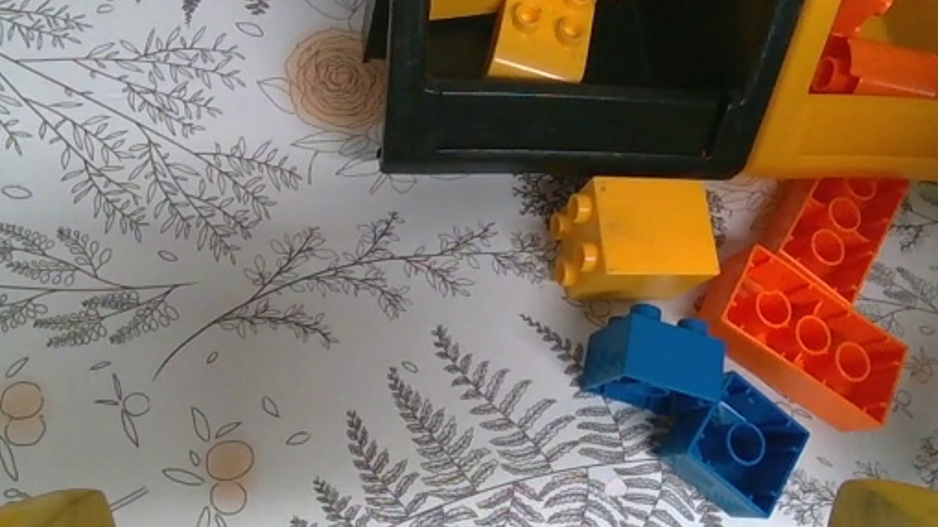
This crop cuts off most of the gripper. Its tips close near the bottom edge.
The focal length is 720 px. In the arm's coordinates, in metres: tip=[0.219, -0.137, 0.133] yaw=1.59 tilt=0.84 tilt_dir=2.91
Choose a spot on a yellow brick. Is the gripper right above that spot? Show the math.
Yellow brick: pixel (633, 236)
Going straight down, the gripper lands at: (359, 519)
Offset right in the image: about 0.077 m
Offset up in the image: about 0.080 m
Image right, in the arm's axes = (cos(yaw), sin(yaw)) = (cos(1.59), sin(1.59)) = (-0.019, 1.000)
Image up, in the arm's axes = (-sin(yaw), cos(yaw)) = (-1.000, -0.019)
Move = offset right * image right + offset up * image up = 0.077 * (-0.019, 1.000) + 0.080 * (-1.000, -0.019) = (-0.081, 0.075) m
Target = tip + move = (0.219, -0.137) + (-0.081, 0.075) = (0.138, -0.062) m
Length of the move = sqrt((-0.081)^2 + 0.075^2) = 0.110 m
Lined up (within 0.02 m)? 0.110 >= 0.02, so no
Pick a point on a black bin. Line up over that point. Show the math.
Black bin: pixel (562, 129)
Going straight down, the gripper lands at: (359, 519)
Offset right in the image: about 0.052 m
Offset up in the image: about 0.108 m
Image right, in the arm's axes = (cos(yaw), sin(yaw)) = (cos(1.59), sin(1.59)) = (-0.019, 1.000)
Image up, in the arm's axes = (-sin(yaw), cos(yaw)) = (-1.000, -0.019)
Move = offset right * image right + offset up * image up = 0.052 * (-0.019, 1.000) + 0.108 * (-1.000, -0.019) = (-0.109, 0.050) m
Target = tip + move = (0.219, -0.137) + (-0.109, 0.050) = (0.110, -0.087) m
Length of the move = sqrt((-0.109)^2 + 0.050^2) = 0.120 m
Lined up already (within 0.02 m)? 0.120 >= 0.02, so no
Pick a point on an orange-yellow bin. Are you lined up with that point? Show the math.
Orange-yellow bin: pixel (903, 135)
Going straight down, the gripper lands at: (359, 519)
Offset right in the image: about 0.176 m
Offset up in the image: about 0.120 m
Image right, in the arm's axes = (cos(yaw), sin(yaw)) = (cos(1.59), sin(1.59)) = (-0.019, 1.000)
Image up, in the arm's axes = (-sin(yaw), cos(yaw)) = (-1.000, -0.019)
Move = offset right * image right + offset up * image up = 0.176 * (-0.019, 1.000) + 0.120 * (-1.000, -0.019) = (-0.123, 0.174) m
Target = tip + move = (0.219, -0.137) + (-0.123, 0.174) = (0.096, 0.037) m
Length of the move = sqrt((-0.123)^2 + 0.174^2) = 0.213 m
Lined up (within 0.02 m)? 0.213 >= 0.02, so no
